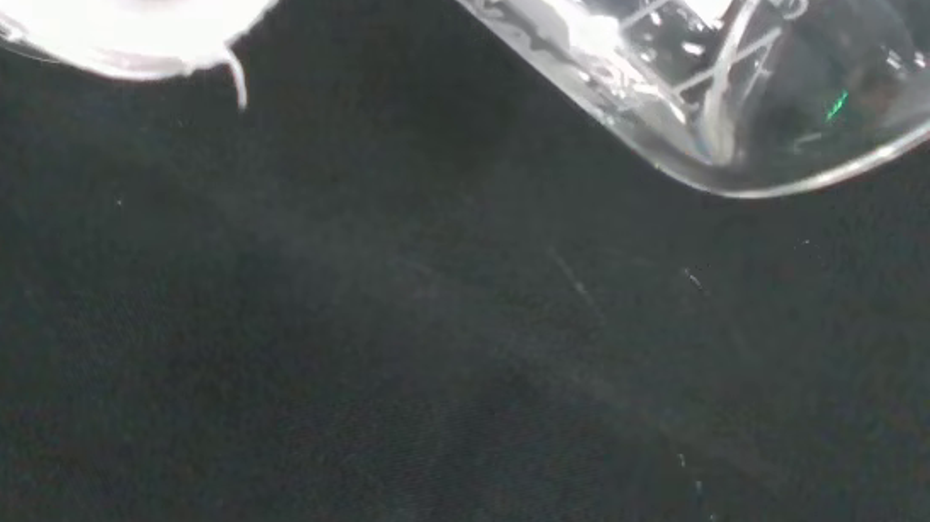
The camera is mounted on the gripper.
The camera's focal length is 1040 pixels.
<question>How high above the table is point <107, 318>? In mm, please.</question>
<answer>About 0 millimetres</answer>
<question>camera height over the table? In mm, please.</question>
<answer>About 222 millimetres</answer>
